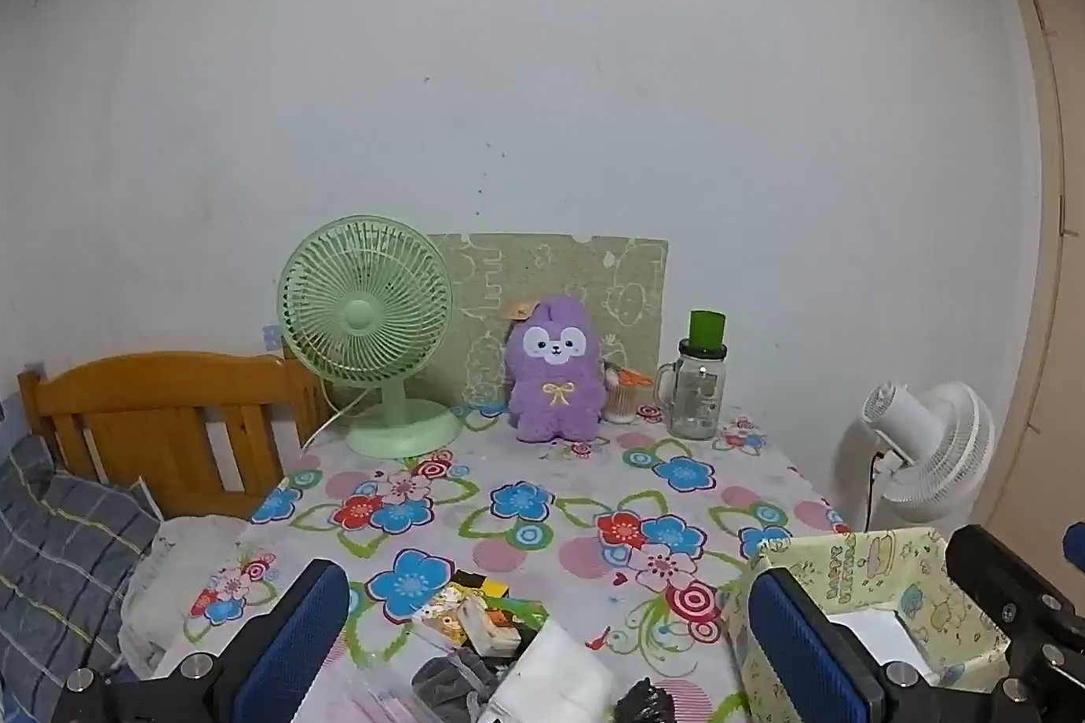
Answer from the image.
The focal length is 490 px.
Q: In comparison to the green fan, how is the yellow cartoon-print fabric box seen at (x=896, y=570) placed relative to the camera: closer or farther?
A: Closer
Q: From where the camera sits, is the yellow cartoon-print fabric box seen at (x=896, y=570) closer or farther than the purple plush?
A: Closer
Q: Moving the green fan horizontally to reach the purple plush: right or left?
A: Right
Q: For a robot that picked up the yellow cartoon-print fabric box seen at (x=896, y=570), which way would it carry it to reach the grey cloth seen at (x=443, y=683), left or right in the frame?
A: Left
